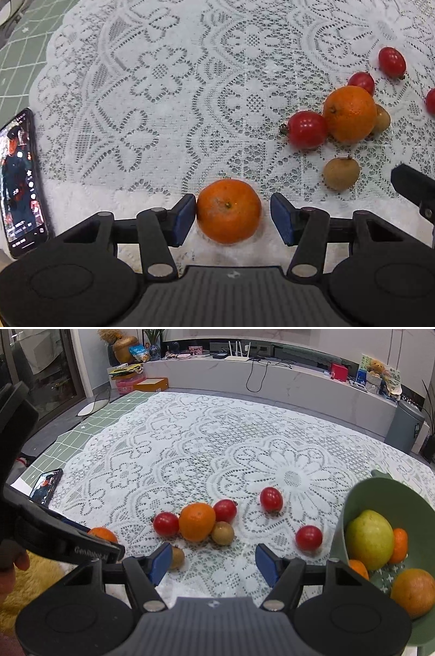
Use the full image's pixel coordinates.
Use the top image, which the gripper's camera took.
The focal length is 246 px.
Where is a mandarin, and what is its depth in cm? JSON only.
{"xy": [228, 210], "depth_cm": 13.8}
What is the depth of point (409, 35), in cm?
24.6
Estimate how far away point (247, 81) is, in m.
0.219
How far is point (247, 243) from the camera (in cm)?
17.0
